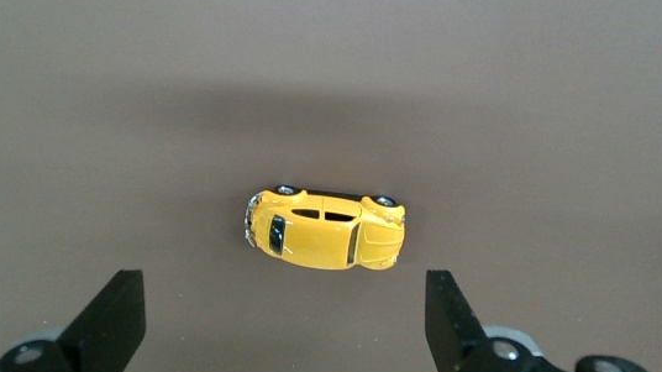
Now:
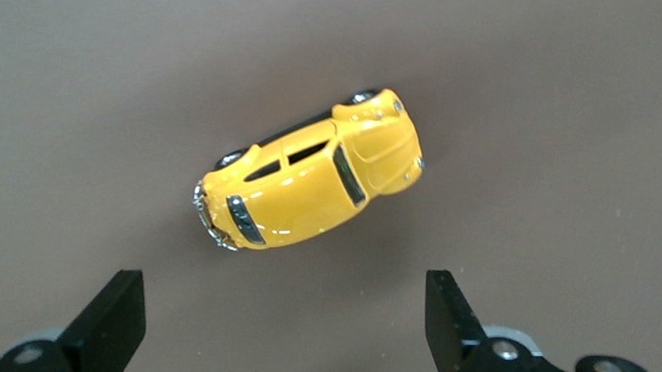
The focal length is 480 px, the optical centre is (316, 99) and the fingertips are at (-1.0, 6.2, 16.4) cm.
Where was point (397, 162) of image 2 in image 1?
[382, 252]
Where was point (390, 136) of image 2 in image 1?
[389, 235]
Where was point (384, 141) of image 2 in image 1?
[384, 236]
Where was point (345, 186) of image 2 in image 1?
[348, 249]
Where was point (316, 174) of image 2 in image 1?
[337, 234]
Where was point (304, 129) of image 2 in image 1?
[340, 199]
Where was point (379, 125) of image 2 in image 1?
[387, 225]
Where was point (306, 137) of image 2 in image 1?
[340, 206]
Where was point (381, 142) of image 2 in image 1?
[382, 236]
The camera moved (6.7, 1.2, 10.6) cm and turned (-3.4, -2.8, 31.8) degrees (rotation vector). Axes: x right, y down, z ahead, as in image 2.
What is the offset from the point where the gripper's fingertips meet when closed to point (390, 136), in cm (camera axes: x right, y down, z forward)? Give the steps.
Match in image 1: (389, 235)
Lens distortion: small
With the camera's turn undone = (389, 235) rotated by (3.4, 2.8, -31.8) degrees = (464, 143)
Shift in x = 464 − 390 = 74 px
Pixels from centre = 464 − 316 = 148 px
Depth = (focal length × move right − pixels from centre × move ahead) ÷ shift = (480 × 6.7 − 148 × 10.6) ÷ 74 = (3216 − 1568.8) ÷ 74 = 1647.2 ÷ 74 = 22.3 cm
Right of the camera = (x − centre x) × depth ÷ focal length = (390 − 316) × 22.3 ÷ 480 = 3.4 cm
Down from the camera = (y − centre y) × depth ÷ focal length = (136 − 99) × 22.3 ÷ 480 = 1.7 cm
Offset = (right, down, depth) − fingertips = (3.4, 1.7, 22.3) − (-1.0, 6.2, 16.4) = (4.4, -4.5, 5.9) cm
Is that point where the fingertips would close? no
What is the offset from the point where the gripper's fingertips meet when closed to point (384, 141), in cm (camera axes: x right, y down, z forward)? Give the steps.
Match in image 1: (384, 236)
Lens distortion: small
With the camera's turn undone = (384, 236) rotated by (3.4, 2.8, -31.8) degrees = (460, 146)
Shift in x = 460 − 384 = 76 px
Pixels from centre = 460 − 316 = 144 px
Depth = (focal length × move right − pixels from centre × move ahead) ÷ shift = (480 × 6.7 − 144 × 10.6) ÷ 76 = (3216 − 1526.4) ÷ 76 = 1689.6 ÷ 76 = 22.2 cm
Right of the camera = (x − centre x) × depth ÷ focal length = (384 − 316) × 22.2 ÷ 480 = 3.1 cm
Down from the camera = (y − centre y) × depth ÷ focal length = (141 − 99) × 22.2 ÷ 480 = 1.9 cm
Offset = (right, down, depth) − fingertips = (3.1, 1.9, 22.2) − (-1.0, 6.2, 16.4) = (4.1, -4.3, 5.8) cm
Is that point where the fingertips would close? no
